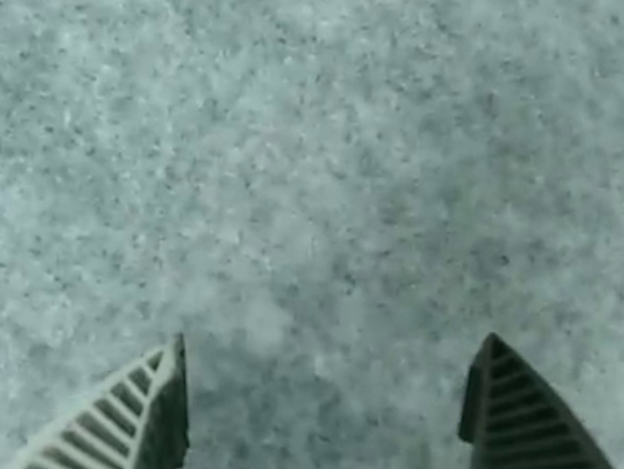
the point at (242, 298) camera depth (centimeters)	13.8
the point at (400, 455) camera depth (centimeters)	14.8
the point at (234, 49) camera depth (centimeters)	13.8
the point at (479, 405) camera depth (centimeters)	11.1
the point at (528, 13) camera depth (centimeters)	15.6
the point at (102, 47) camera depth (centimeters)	13.2
